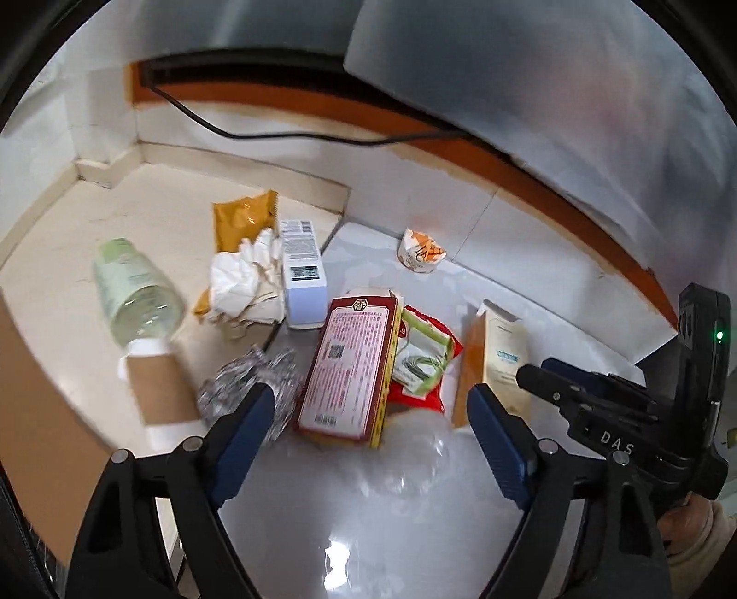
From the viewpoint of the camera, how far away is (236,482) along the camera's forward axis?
65 millimetres

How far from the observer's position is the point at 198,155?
0.31 m

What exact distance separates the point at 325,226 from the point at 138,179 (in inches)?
13.10

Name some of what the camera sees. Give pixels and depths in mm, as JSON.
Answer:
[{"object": "white counter", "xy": [461, 530], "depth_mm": 176}, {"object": "red box", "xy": [353, 364], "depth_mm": 194}]

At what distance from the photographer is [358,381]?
185 mm

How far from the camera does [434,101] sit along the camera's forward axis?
134 millimetres

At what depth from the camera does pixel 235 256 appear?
0.22m

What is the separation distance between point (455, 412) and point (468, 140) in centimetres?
25.3

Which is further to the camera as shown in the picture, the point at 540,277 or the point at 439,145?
the point at 540,277

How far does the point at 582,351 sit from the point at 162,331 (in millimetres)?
504

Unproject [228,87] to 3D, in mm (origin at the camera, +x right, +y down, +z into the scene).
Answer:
(-158, -258, 222)

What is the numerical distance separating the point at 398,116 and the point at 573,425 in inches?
10.99

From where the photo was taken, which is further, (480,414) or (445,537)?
(445,537)

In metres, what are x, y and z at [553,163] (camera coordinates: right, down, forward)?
(0.132, -0.104, 0.148)

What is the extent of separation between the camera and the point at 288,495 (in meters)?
0.17

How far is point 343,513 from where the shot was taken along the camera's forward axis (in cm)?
17.1

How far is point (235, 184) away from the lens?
1.086ft

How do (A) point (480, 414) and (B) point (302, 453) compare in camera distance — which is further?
(B) point (302, 453)
